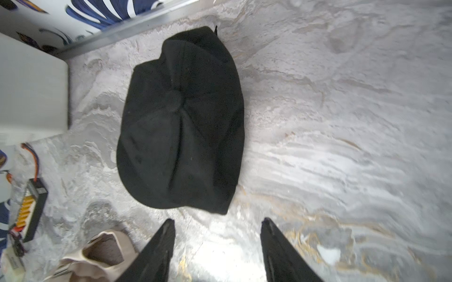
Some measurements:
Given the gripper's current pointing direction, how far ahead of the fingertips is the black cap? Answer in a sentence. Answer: The gripper's remaining advance to be level with the black cap is 65 mm.
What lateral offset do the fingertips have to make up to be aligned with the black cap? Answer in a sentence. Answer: The sideways correction needed to align the end effector with the black cap is 34 mm to the left.
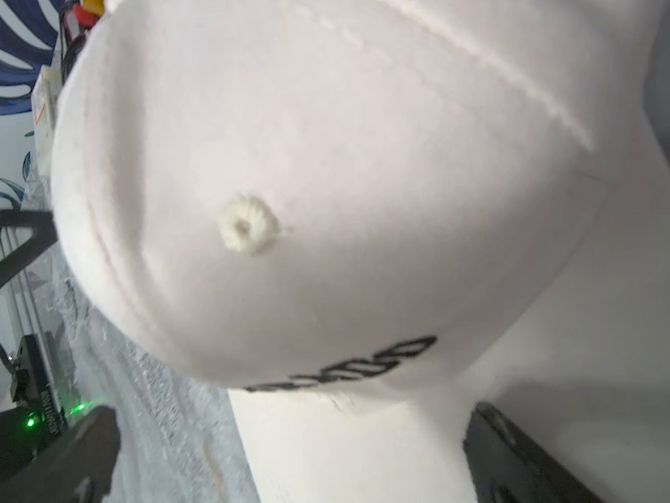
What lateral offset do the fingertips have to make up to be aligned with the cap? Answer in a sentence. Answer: The sideways correction needed to align the end effector with the cap is 12 mm to the right.
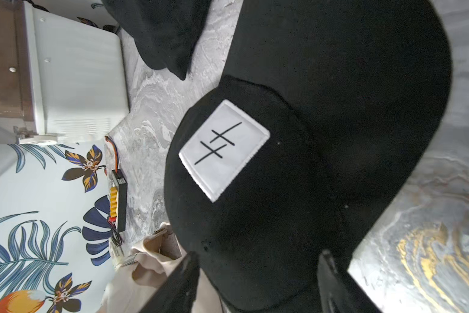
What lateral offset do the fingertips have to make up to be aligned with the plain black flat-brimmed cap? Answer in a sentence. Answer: The sideways correction needed to align the end effector with the plain black flat-brimmed cap is 21 mm to the right.
